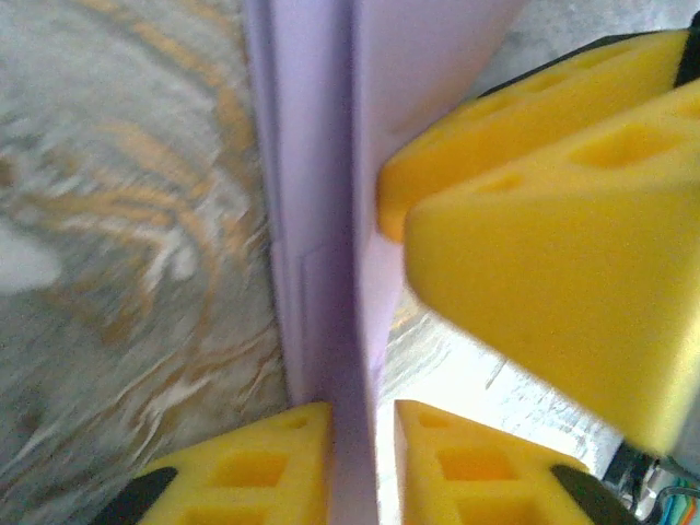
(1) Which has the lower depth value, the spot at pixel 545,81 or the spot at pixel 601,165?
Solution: The spot at pixel 601,165.
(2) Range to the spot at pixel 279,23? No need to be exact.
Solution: Approximately 7 cm.
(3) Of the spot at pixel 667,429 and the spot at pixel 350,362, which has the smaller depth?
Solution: The spot at pixel 667,429.
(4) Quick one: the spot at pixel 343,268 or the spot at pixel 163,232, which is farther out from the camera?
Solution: The spot at pixel 343,268.
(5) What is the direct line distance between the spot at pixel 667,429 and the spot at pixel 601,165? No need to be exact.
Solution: Approximately 3 cm.
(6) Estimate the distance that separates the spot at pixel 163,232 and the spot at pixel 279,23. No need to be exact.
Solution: Approximately 4 cm.
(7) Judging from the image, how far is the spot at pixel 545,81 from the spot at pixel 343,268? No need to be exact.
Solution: Approximately 6 cm.
